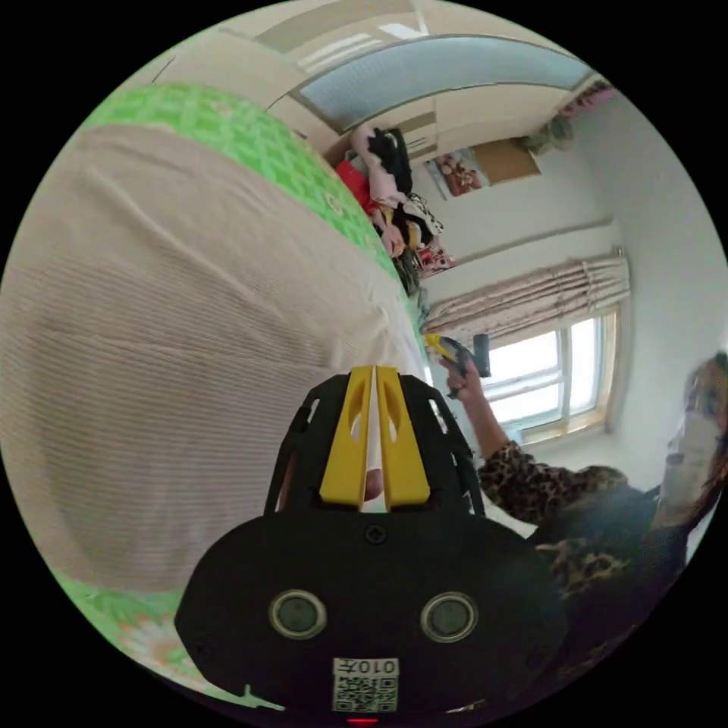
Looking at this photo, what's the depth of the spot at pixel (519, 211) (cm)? 138.7
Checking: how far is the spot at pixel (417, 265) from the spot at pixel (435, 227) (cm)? 49.3
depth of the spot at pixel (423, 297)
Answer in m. 1.942
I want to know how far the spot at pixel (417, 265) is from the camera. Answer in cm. 191.0
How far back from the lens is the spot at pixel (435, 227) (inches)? 56.5
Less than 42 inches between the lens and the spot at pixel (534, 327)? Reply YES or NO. NO
